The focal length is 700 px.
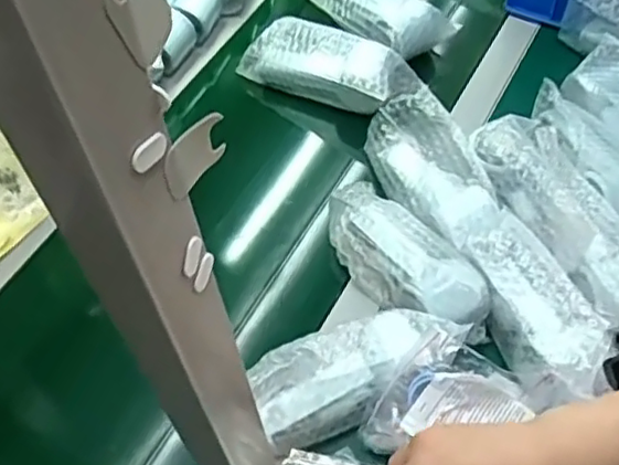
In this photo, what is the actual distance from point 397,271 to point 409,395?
120mm

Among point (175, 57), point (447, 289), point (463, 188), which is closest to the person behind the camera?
point (447, 289)

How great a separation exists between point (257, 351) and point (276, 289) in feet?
0.206

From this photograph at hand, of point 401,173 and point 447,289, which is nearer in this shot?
point 447,289

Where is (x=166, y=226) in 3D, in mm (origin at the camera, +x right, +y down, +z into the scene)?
(-56, -2, 277)

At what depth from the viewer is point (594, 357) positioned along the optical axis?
522mm

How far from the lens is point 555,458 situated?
0.392 metres

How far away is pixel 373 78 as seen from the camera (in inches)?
29.70

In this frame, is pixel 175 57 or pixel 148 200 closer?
pixel 148 200

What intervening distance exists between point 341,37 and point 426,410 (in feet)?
1.473

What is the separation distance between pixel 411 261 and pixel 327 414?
0.499 ft

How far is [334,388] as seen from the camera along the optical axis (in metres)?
0.537

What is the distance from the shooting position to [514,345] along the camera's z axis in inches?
22.51

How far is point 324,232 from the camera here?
27.21 inches

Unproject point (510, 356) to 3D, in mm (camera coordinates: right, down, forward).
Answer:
(168, 103, 584)

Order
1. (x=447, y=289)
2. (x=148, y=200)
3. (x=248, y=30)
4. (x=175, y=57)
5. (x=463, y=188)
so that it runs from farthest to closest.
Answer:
(x=248, y=30) → (x=175, y=57) → (x=463, y=188) → (x=447, y=289) → (x=148, y=200)

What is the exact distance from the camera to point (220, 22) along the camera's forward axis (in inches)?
35.72

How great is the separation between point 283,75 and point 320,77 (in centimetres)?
5.6

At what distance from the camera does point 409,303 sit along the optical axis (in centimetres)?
59.0

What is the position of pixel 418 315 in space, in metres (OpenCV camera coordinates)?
(0.088, 0.067, 0.564)

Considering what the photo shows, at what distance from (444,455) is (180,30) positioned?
61.6 centimetres

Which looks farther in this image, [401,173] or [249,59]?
[249,59]

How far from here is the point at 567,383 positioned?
51.8cm
